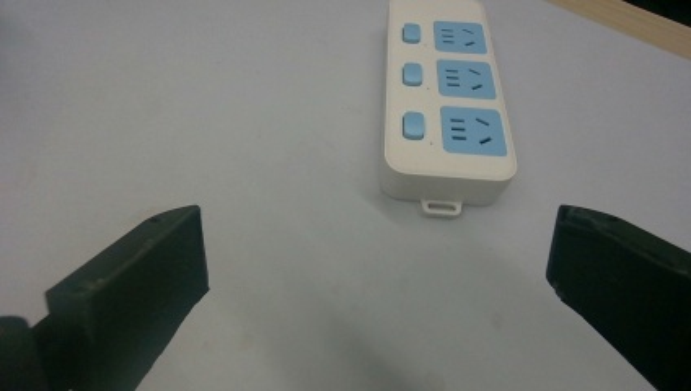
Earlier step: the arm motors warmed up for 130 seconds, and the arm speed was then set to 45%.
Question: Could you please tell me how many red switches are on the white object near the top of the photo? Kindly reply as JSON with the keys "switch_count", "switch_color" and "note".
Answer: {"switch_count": 3, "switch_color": "light blue", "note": "The switches are light blue, not red."}

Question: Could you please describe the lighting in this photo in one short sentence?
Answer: The lighting is rather dim, with soft shading across the pale surface.

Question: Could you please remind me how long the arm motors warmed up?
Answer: For 130 seconds

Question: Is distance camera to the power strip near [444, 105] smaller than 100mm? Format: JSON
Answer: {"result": false}

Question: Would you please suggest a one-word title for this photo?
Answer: Sockets

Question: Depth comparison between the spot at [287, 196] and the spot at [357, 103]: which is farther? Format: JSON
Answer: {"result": "spot at [357, 103]"}

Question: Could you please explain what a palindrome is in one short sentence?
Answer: A palindrome is a word or phrase that reads the same forwards and backwards, such as "level".

